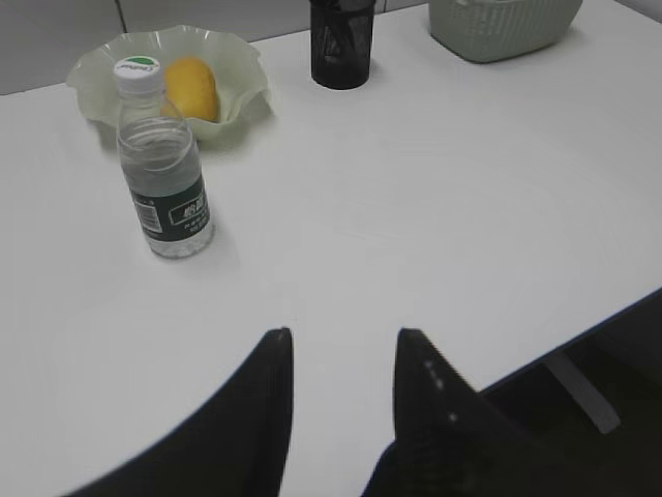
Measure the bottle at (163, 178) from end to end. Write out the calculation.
Physical size ≈ 17.0 cm
Opposite edges: (139, 56), (179, 257)
Size in pixels = √((179 - 139)² + (257 - 56)²) = 205 px
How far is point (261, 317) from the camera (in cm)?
41.1
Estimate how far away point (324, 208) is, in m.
0.499
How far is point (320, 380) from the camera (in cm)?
37.5
